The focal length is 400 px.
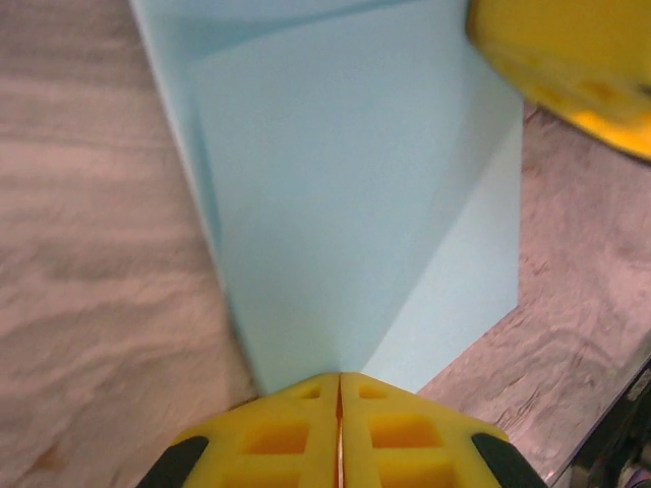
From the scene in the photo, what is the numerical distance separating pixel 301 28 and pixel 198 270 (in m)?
0.044

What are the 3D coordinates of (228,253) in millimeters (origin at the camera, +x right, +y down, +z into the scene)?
(-18, 2, 69)

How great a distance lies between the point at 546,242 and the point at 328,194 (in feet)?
0.346

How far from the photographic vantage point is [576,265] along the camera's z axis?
0.170 meters

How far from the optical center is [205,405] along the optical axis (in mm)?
74

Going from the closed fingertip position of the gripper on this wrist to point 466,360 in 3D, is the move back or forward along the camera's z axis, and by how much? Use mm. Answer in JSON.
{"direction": "forward", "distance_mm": 38}

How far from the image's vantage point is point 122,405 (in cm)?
6.4

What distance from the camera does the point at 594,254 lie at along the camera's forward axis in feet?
0.594

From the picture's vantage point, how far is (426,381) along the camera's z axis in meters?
0.119

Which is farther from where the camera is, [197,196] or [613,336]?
[613,336]

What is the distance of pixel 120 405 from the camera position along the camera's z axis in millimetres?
64

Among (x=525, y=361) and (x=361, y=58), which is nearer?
(x=361, y=58)

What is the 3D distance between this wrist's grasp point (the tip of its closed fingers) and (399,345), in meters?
0.023

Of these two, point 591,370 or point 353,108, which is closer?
point 353,108

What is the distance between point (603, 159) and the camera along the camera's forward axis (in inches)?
6.32

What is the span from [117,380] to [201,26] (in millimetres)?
55

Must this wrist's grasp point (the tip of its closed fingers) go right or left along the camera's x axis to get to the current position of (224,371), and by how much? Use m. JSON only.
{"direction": "left", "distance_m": 0.021}

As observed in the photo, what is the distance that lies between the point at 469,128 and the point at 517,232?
0.153ft

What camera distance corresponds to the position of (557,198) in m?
0.143

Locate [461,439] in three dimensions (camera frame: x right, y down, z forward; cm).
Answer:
(2.0, 3.0, 6.1)

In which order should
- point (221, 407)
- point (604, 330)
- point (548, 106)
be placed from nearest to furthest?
point (221, 407), point (548, 106), point (604, 330)

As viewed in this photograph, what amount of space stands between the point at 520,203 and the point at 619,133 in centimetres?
3.5

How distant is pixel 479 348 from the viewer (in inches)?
5.28

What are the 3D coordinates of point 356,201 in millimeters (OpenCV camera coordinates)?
(5, -9, 84)

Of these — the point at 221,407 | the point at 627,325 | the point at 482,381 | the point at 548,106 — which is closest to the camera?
the point at 221,407

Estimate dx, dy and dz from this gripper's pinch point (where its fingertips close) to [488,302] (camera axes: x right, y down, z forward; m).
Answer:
(0.051, -0.016, 0.038)

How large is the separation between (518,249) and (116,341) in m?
0.122
